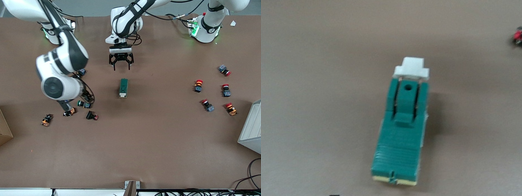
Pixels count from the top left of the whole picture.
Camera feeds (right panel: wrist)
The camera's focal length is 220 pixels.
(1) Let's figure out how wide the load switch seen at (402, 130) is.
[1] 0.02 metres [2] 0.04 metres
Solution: [2]
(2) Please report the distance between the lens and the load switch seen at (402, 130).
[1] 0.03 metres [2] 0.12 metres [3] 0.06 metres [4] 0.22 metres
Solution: [4]
